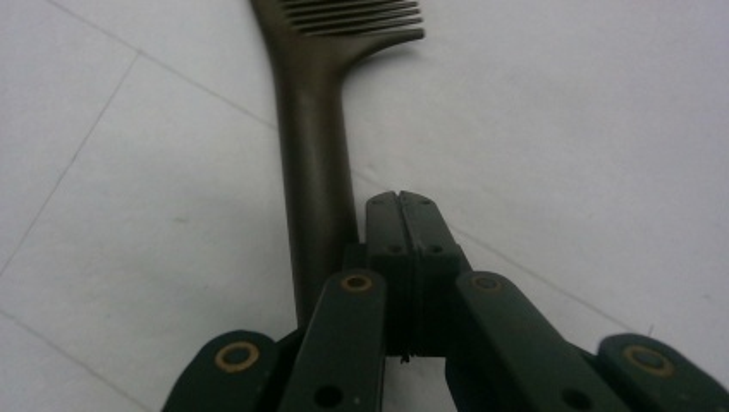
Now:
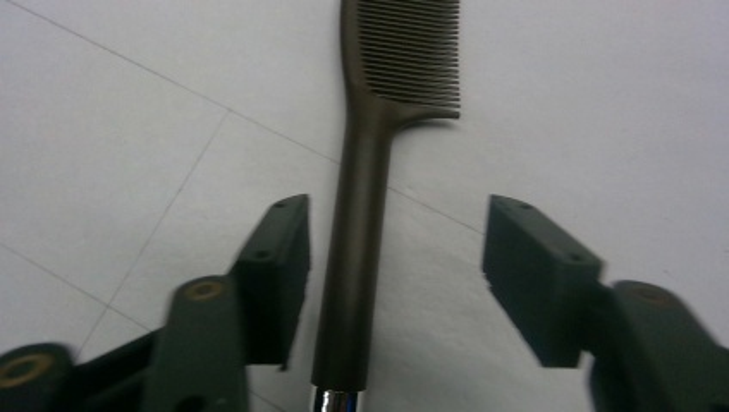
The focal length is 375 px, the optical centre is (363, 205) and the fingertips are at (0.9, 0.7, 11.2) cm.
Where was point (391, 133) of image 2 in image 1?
[337, 81]
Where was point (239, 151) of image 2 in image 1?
[151, 109]
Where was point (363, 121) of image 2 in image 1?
[296, 74]
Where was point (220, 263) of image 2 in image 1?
[123, 253]
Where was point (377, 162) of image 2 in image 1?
[328, 129]
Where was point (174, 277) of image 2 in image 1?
[66, 267]
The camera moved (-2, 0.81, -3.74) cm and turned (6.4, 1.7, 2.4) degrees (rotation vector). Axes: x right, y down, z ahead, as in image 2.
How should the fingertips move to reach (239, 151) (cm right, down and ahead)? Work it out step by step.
In image 1: (151, 109)
Lens distortion: small
With the camera's turn undone = (151, 109) rotated by (-6.4, -1.7, -2.4) degrees = (138, 160)
Shift in x = 138 - 239 = -101 px
Pixels from centre = 138 - 363 = -225 px
Depth = (focal length * move right - pixels from centre * move ahead) / shift = (375 * (-2) - (-225) * (-3.74)) / (-101) = (-750 - 841.5) / (-101) = -1591.5 / (-101) = 15.8 cm
Right of the camera = (x - centre x) * depth / focal length = (239 - 363) * 15.8 / 375 = -5.2 cm
Down from the camera = (y - centre y) * depth / focal length = (151 - 205) * 15.8 / 375 = -2.3 cm
From the fingertips = (right, down, depth) - fingertips = (-5.2, -2.3, 15.8) - (0.9, 0.7, 11.2) = (-6.1, -3.0, 4.6) cm
Between the fingers? no
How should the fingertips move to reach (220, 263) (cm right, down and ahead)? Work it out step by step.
In image 1: (123, 253)
Lens distortion: small
With the camera's turn undone = (123, 253) rotated by (-6.4, -1.7, -2.4) degrees = (105, 309)
Shift in x = 105 - 220 = -115 px
Pixels from centre = 105 - 363 = -258 px
Depth = (focal length * move right - pixels from centre * move ahead) / shift = (375 * (-2) - (-258) * (-3.74)) / (-115) = (-750 - 964.92) / (-115) = -1714.92 / (-115) = 14.9 cm
Right of the camera = (x - centre x) * depth / focal length = (220 - 363) * 14.9 / 375 = -5.7 cm
Down from the camera = (y - centre y) * depth / focal length = (263 - 205) * 14.9 / 375 = 2.3 cm
From the fingertips = (right, down, depth) - fingertips = (-5.7, 2.3, 14.9) - (0.9, 0.7, 11.2) = (-6.6, 1.6, 3.7) cm
Between the fingers? no
